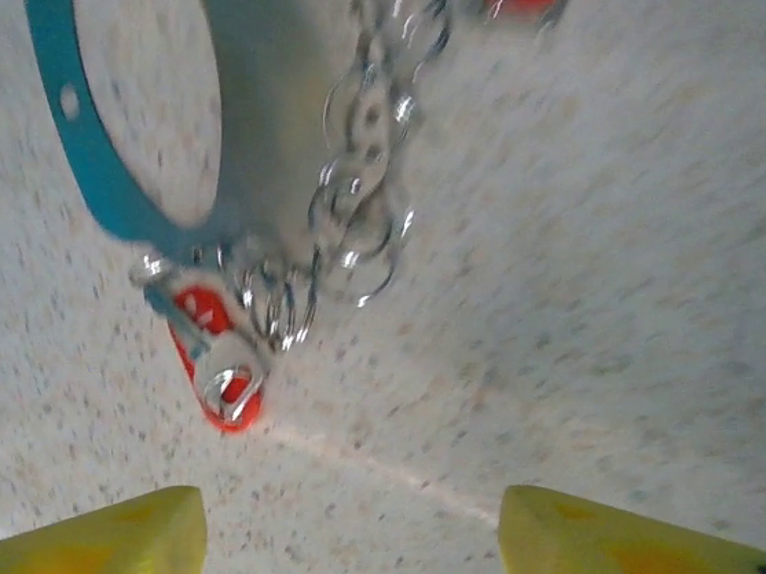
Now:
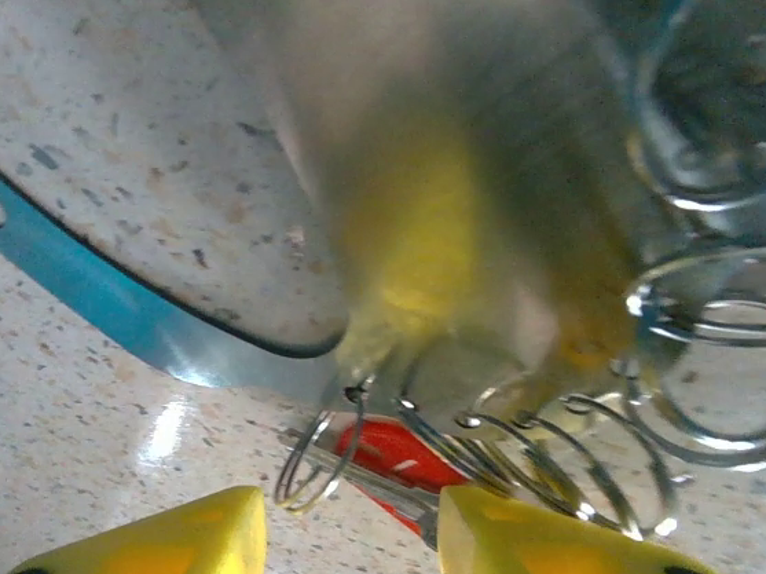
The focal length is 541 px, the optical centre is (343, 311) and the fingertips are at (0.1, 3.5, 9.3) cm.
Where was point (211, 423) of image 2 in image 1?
[106, 274]
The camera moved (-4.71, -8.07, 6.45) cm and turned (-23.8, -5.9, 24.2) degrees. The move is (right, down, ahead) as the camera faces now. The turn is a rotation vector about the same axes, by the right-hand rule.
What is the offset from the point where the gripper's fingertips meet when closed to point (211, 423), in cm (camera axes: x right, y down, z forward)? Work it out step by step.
In image 1: (106, 274)
Lens distortion: small
Corrected for the turn = (106, 274) rotated by (23.8, 5.9, -24.2) degrees = (111, 141)
Parallax in y = 141 - 423 = -282 px
Pixels from centre = 141 - 311 = -170 px
Depth = (focal length · move down - pixels from centre · move ahead) / parallax = (541 · (-8.07) - (-170) · 6.45) / (-282) = (-4365.87 - (-1096.5)) / (-282) = -3269.37 / (-282) = 11.6 cm
Right of the camera = (x - centre x) · depth / focal length = (211 - 343) · 11.6 / 541 = -2.8 cm
Down from the camera = (y - centre y) · depth / focal length = (423 - 311) · 11.6 / 541 = 2.4 cm
Offset = (right, down, depth) - fingertips = (-2.8, 2.4, 11.6) - (0.1, 3.5, 9.3) = (-2.9, -1.1, 2.3) cm
Is that point where the fingertips would close? no
